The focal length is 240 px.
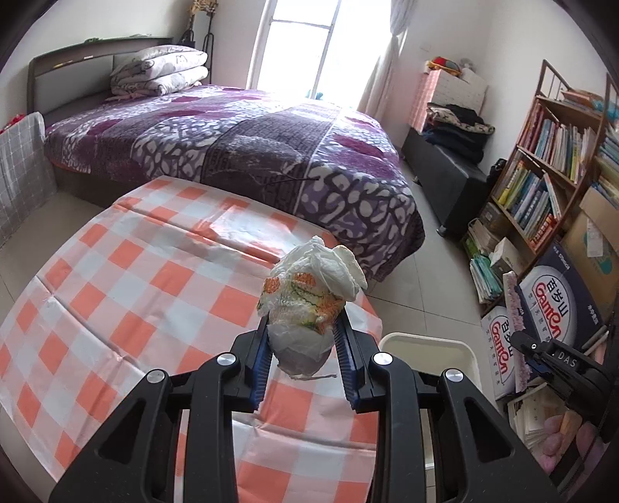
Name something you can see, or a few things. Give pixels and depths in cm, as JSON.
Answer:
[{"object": "checked table", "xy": [128, 293], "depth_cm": 28.5}, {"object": "crumpled plastic wad", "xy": [309, 298], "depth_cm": 10.0}]

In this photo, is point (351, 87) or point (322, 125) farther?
point (351, 87)

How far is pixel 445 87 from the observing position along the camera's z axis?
128.5 centimetres

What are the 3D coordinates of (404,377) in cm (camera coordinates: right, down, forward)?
(3.2, 3.9, 6.4)

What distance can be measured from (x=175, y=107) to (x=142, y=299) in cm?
98.2

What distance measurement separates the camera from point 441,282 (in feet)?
2.920

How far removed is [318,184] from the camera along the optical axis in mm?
526

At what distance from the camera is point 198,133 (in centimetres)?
56.0

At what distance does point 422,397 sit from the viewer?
6.1 cm

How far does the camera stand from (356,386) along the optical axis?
6.9 centimetres

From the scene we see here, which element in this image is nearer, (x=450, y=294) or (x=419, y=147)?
(x=450, y=294)

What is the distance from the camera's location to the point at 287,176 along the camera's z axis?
52.5cm

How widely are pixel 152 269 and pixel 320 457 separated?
361 millimetres

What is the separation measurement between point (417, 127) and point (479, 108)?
2.064 ft

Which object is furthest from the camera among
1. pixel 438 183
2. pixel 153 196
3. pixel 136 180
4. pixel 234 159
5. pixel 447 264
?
pixel 438 183

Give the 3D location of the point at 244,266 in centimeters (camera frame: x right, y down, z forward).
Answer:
(-9.7, 1.6, 37.6)

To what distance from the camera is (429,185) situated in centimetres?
138.0

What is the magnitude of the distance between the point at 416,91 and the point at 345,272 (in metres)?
2.562
